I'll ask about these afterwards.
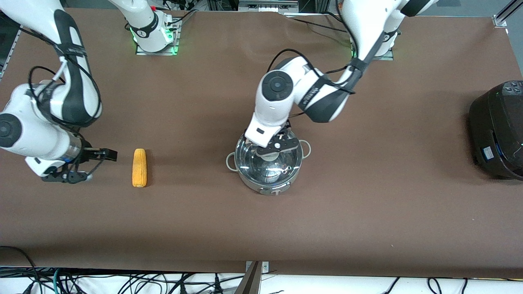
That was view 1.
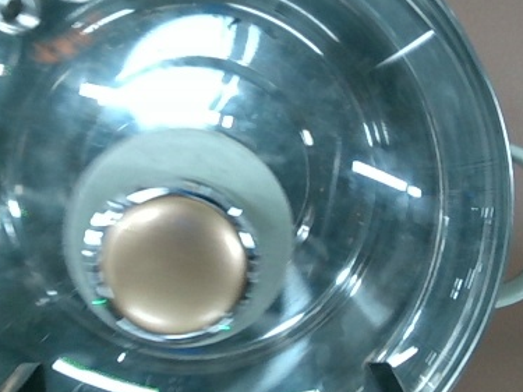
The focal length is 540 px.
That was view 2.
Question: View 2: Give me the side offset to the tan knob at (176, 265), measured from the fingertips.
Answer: left: 0.6 centimeters

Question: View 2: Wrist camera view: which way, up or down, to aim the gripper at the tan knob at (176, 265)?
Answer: up

